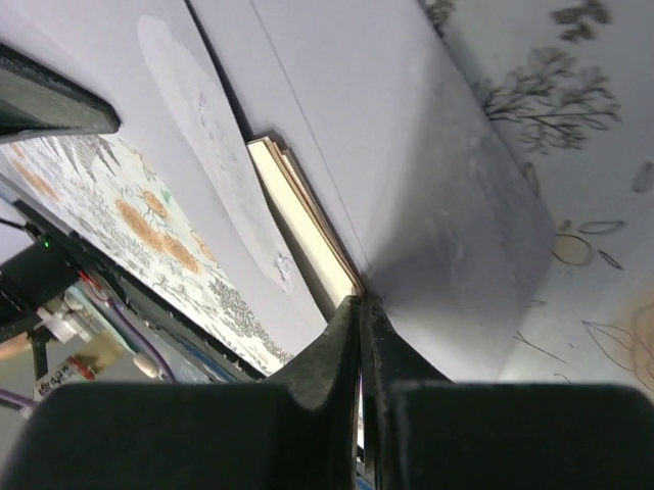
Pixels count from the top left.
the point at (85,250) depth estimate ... 48.9 centimeters.
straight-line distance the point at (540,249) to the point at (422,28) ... 5.0 centimeters.
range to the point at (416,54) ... 7.9 centimeters.
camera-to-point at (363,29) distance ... 8.3 centimeters.
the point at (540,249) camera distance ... 8.9 centimeters.
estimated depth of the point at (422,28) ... 7.6 centimeters.
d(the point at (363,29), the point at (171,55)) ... 7.1 centimeters.
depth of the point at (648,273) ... 7.7 centimeters.
